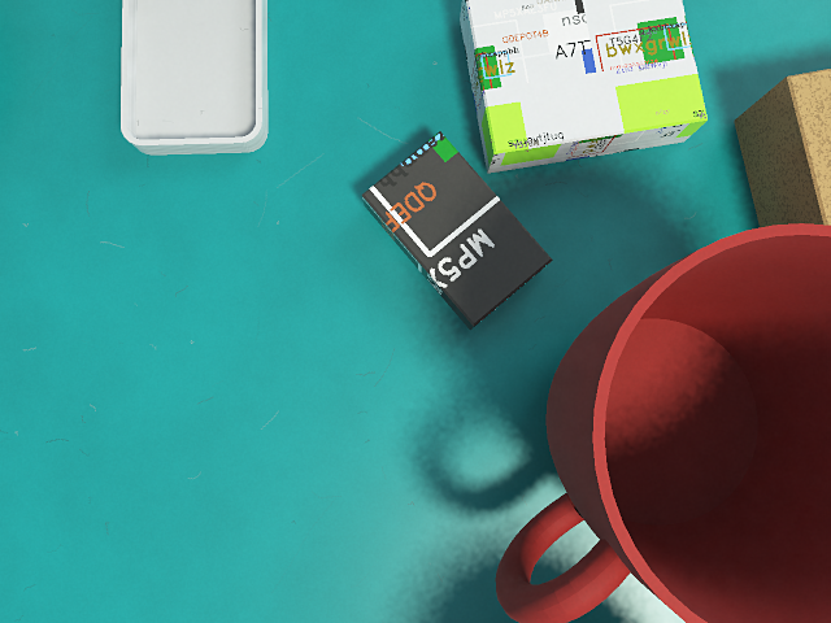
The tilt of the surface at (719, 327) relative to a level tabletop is 80 degrees.
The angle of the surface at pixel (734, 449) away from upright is 90 degrees.
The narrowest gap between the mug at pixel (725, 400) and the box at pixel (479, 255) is 2.5 centimetres.
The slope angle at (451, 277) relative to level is 0 degrees.
